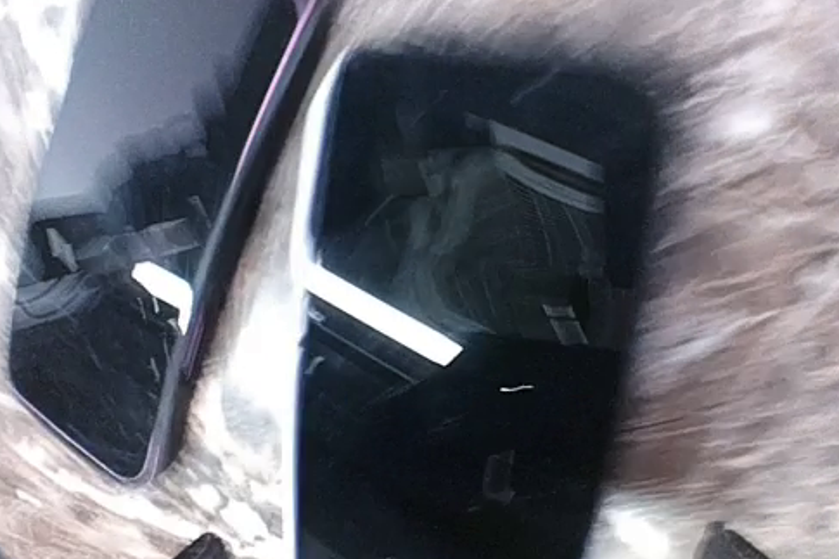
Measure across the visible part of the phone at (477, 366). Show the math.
Actual size ≈ 7.0 cm
Endpoints: (302, 343), (619, 385)
Apparent size = √((619 − 302)² + (385 − 343)²) = 320 px
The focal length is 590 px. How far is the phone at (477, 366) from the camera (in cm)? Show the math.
Distance from the camera = focal length × actual size ÷ apparent size = 590 × 7.0 ÷ 320 = 12.9 cm
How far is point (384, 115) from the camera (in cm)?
12.4
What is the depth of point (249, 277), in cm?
14.2
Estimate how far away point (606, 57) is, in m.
0.123
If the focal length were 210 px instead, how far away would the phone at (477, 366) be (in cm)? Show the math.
Distance from the camera = focal length × actual size ÷ apparent size = 210 × 7.0 ÷ 320 = 4.6 cm
